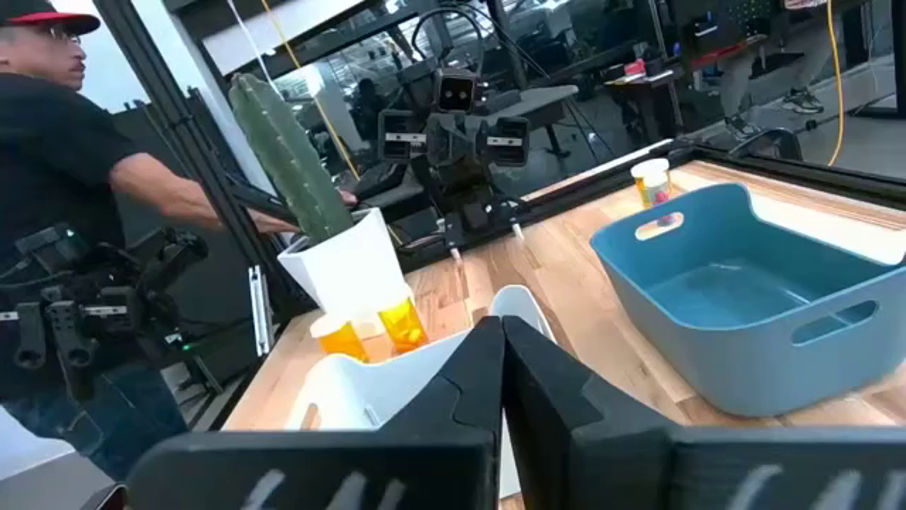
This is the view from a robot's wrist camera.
Distance from the jaw tips to the teal bin at pixel (x=750, y=306) along the approach axis, in cm? Just the number.

23.5

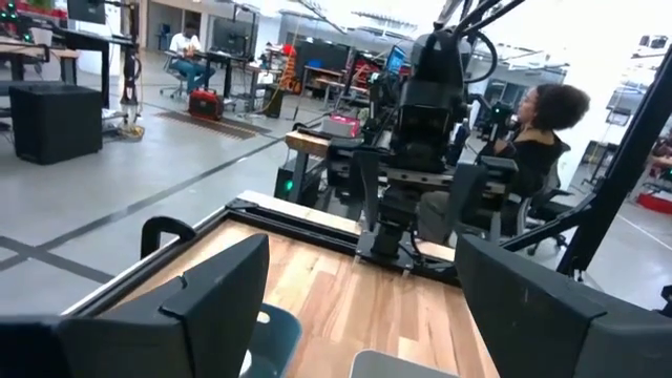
Distance from the jaw tips to the teal bin at pixel (x=276, y=335) along the approach axis, in cm? Just the number.

24.7

